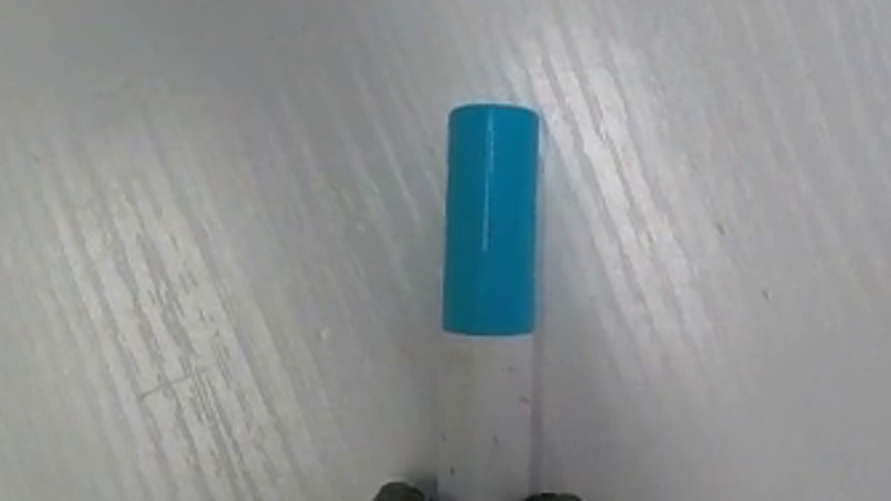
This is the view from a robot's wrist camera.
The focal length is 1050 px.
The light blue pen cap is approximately 1.2 cm in width.
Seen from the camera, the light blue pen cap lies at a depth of 13.3 cm.
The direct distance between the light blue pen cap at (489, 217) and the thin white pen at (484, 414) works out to 2.5 cm.
